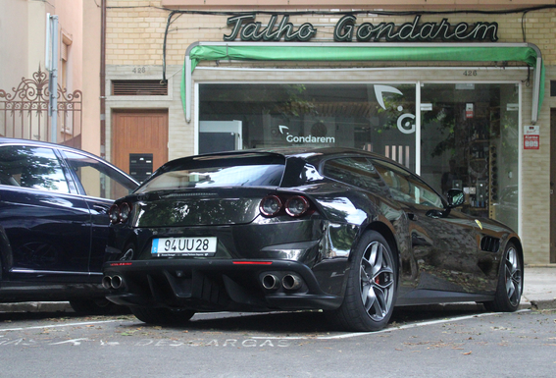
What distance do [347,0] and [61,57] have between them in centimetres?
951

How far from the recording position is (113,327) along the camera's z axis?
6.48m

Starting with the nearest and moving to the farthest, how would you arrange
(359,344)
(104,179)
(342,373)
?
(342,373) < (359,344) < (104,179)

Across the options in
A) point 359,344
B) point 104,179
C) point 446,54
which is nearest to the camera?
point 359,344

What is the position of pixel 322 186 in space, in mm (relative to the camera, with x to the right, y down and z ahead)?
(314, -21, 5760)

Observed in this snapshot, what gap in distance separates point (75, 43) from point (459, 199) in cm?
1733

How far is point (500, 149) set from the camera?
1412 cm

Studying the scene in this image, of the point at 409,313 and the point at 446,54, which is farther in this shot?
the point at 446,54

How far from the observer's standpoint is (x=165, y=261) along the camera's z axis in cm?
567

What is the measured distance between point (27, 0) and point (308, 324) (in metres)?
14.2

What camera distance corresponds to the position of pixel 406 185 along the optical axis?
22.8ft

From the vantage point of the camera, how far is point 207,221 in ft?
18.5

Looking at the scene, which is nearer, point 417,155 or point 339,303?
point 339,303

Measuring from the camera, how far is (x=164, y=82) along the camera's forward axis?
14076 mm

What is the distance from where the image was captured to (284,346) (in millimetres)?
5256

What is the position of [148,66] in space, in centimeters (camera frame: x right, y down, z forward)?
(-225, -213, 1410)

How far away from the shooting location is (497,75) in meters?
13.9

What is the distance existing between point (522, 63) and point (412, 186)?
25.4 ft

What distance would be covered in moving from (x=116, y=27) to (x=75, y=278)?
8.00 metres

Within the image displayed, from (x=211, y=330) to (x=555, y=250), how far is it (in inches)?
371

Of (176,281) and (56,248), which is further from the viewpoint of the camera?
(56,248)

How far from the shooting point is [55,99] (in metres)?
11.0

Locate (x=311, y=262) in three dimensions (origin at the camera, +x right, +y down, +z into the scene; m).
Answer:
(0.22, 0.49, 5.44)
